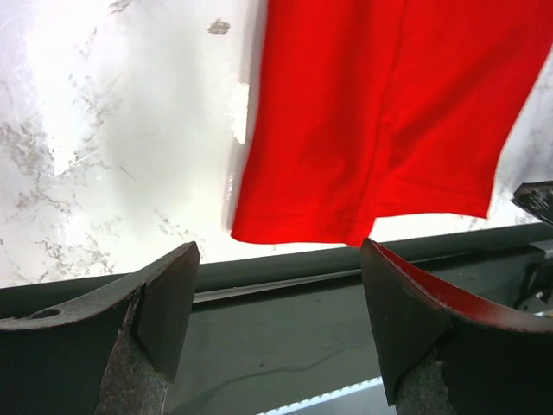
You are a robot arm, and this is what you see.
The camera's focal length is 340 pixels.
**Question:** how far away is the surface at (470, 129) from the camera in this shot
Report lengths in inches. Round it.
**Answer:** 10 in

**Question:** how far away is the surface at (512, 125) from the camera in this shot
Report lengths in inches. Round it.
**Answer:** 11 in

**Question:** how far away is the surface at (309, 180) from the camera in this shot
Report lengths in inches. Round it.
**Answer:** 9 in

